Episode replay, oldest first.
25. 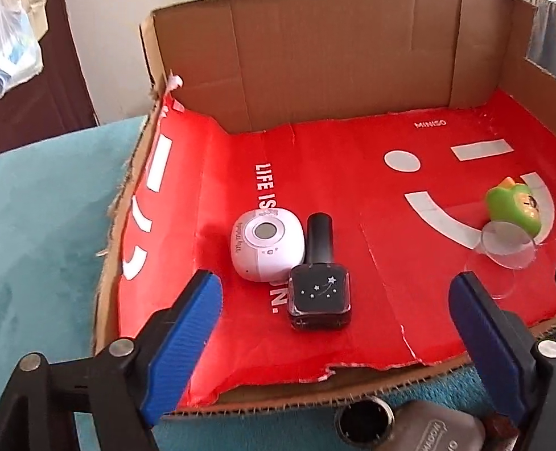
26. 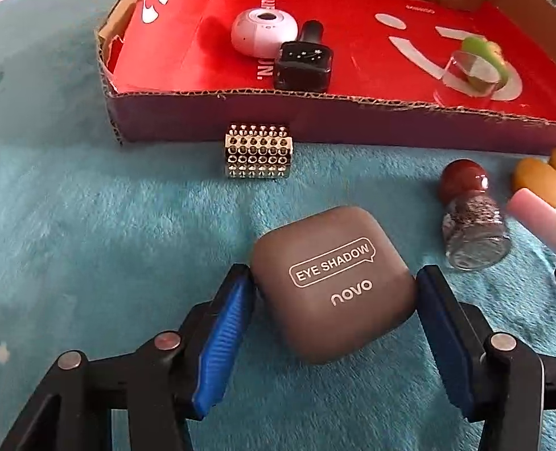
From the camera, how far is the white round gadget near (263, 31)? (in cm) Around 20.3 centimeters.
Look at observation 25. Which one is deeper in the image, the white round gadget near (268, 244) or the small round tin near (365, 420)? I think the white round gadget.
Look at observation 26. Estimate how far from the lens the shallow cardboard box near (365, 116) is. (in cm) It's roughly 15.5 centimeters from the lens.
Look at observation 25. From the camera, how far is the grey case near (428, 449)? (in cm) About 12.8 centimeters from the camera.
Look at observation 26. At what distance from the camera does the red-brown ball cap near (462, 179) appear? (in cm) 15.2 centimeters from the camera.
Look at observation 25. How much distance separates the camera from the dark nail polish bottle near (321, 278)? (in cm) It's roughly 19.4 centimeters from the lens.
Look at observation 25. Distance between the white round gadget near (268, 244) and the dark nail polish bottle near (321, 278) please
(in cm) 3.8 centimeters or so.
